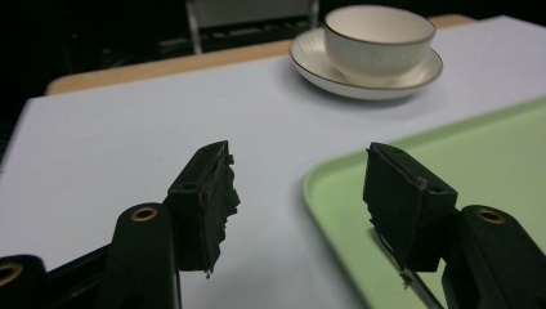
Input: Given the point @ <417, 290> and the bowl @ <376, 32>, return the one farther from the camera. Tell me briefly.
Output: the bowl
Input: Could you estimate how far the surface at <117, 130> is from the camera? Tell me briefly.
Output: Around 27.8 centimeters.
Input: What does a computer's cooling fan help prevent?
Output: Overheating
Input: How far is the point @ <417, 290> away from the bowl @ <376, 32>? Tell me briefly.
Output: Somewhere around 29.1 centimeters.
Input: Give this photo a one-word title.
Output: Tabletop
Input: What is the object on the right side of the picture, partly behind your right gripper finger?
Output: It is a light green tray.
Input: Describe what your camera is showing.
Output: Two dark gripper fingers with ragged pads reach over a white tabletop that holds a light green tray and a cream cup or bowl on a saucer with a dark rim.
